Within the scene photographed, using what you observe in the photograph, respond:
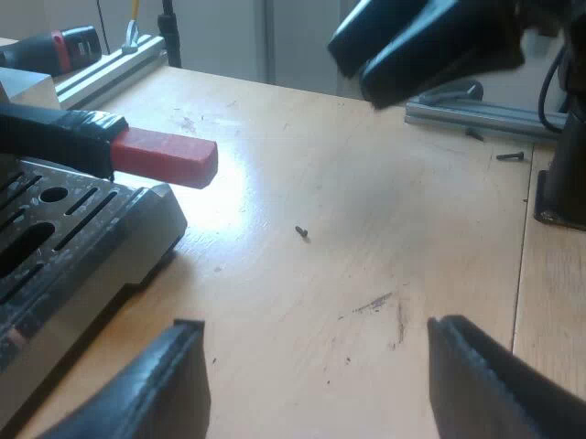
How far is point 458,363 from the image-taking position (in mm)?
98

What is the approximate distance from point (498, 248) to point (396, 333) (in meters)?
0.13

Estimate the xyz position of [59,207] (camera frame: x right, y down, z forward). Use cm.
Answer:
(-16.6, -1.8, 38.5)

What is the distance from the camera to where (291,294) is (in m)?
0.40

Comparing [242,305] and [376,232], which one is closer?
[242,305]

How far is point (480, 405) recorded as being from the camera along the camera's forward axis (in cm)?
8.8

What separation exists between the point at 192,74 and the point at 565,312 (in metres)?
0.51

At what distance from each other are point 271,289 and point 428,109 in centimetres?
29.6

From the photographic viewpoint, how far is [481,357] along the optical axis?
9.3cm

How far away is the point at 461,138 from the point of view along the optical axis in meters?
0.58

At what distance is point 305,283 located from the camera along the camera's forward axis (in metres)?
0.41

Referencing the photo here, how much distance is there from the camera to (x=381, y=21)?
29.1 centimetres

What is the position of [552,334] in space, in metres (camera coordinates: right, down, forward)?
(0.169, 0.068, 0.375)

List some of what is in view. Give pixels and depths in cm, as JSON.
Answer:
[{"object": "handle", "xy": [55, 133], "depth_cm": 26.2}, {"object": "small screw", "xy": [299, 231], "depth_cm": 45.5}, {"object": "table", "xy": [385, 210], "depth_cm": 48.2}, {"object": "rail", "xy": [110, 64], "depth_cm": 65.9}]

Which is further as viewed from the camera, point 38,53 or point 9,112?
point 38,53

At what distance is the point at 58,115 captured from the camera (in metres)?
0.27

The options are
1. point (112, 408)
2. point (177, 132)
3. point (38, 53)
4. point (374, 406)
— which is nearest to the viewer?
point (112, 408)

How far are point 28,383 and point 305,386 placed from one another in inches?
6.11
